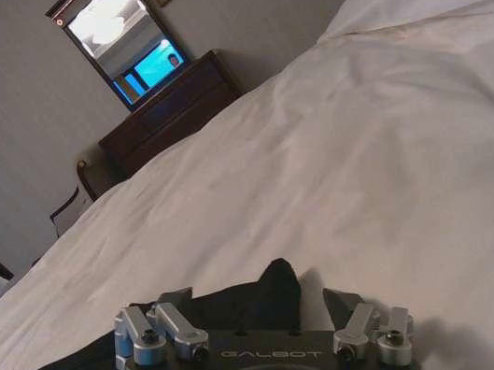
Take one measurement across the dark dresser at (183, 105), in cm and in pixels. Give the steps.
Actual span ~ 115.1 cm
Endpoints: (115, 162), (226, 70)
Span in pixels = sqrt((226 - 115)**2 + (162 - 70)**2) = 144 px
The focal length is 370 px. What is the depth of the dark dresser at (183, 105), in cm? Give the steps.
Depth = focal length * actual span / span in pixels = 370 * 115.1 / 144 = 295.7 cm
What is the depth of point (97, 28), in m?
2.97
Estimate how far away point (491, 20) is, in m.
0.41
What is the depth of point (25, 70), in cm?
314.8
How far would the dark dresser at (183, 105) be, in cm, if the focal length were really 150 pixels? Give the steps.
Depth = focal length * actual span / span in pixels = 150 * 115.1 / 144 = 119.9 cm
